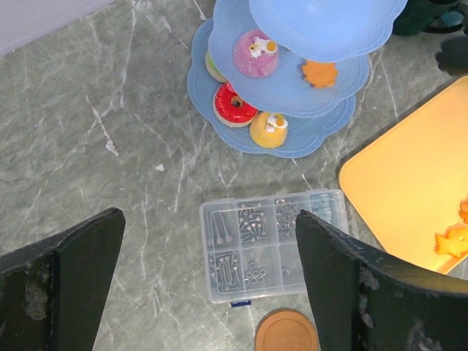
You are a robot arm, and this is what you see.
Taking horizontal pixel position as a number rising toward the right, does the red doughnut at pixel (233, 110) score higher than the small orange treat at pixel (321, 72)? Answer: No.
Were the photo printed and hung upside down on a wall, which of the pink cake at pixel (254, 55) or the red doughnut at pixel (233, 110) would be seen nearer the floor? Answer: The pink cake.
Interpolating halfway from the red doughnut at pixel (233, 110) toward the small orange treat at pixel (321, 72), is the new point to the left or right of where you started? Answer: Right.
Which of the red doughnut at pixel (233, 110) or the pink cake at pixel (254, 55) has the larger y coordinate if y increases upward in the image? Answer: The pink cake.
